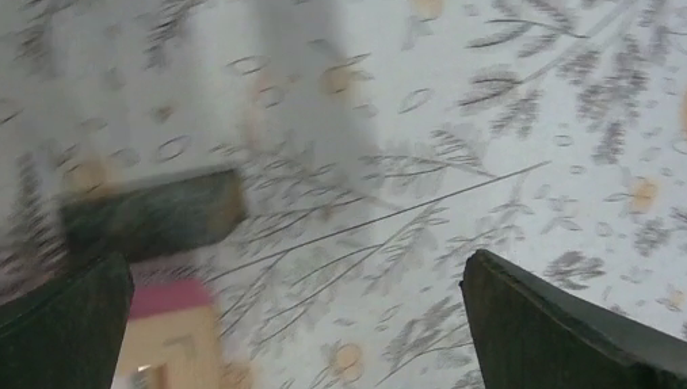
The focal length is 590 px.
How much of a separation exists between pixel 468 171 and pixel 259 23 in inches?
3.61

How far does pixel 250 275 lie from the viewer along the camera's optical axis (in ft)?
0.599

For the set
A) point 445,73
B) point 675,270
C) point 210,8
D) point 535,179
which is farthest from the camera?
point 675,270

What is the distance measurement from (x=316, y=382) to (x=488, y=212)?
8.8cm

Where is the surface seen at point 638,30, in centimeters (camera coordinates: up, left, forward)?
(6.2, -11.1, 22.9)

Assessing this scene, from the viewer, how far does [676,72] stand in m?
0.245

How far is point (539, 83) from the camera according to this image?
0.214 metres

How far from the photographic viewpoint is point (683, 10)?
237 millimetres

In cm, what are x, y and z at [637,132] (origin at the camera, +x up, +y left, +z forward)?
(2.5, -11.8, 24.4)

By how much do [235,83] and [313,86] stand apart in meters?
0.024

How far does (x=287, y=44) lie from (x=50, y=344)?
0.342 feet

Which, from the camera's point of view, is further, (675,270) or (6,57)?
(675,270)

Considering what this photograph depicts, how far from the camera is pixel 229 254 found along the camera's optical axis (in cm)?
17.8

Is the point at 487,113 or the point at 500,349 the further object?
the point at 487,113

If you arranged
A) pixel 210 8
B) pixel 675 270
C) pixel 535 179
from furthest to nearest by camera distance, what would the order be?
1. pixel 675 270
2. pixel 535 179
3. pixel 210 8

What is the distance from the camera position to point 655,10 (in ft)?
0.756

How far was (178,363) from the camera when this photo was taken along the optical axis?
6.21 inches

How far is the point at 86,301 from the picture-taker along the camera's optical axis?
0.381 ft

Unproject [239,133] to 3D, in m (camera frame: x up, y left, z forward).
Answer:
(0.018, 0.031, 0.169)

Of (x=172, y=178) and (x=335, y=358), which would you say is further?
(x=335, y=358)

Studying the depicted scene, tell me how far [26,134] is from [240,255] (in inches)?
2.75

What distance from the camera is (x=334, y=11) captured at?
0.172 m

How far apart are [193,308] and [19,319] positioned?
0.212 feet
